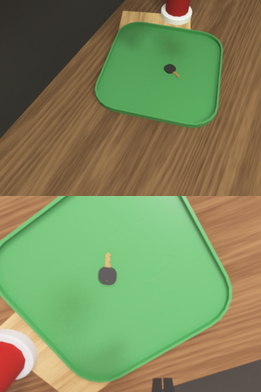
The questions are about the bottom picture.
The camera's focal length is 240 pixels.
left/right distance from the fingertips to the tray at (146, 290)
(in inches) left by 0.8 in
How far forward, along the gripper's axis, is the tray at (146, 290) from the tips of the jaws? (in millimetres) 224 mm
